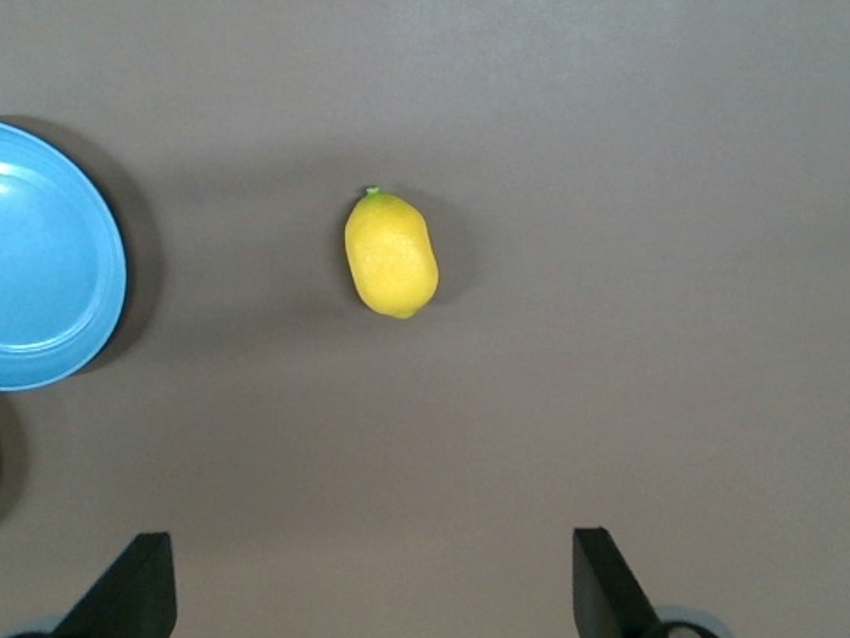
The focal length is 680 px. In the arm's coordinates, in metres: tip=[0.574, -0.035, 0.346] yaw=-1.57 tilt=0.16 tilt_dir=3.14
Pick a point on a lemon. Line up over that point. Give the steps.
Lemon: at (389, 253)
Spot straight below the gripper: (398, 260)
Gap right in the picture ≈ -0.005 m
Gap up in the picture ≈ 0.005 m
Picture right, in the arm's axes = (cos(yaw), sin(yaw)) = (cos(-1.57), sin(-1.57)) = (0.001, -1.000)
Picture up, in the arm's axes = (-sin(yaw), cos(yaw)) = (1.000, 0.001)
Move = gap right × picture right + gap up × picture up = -0.005 × (0.001, -1.000) + 0.005 × (1.000, 0.001) = (0.005, 0.005) m
Goal = tip + move = (0.574, -0.035) + (0.005, 0.005) = (0.579, -0.030) m
Length of the move = √(0.005² + 0.005²) = 0.007 m
Already lined up (within 0.02 m)? 0.007 < 0.02, so yes
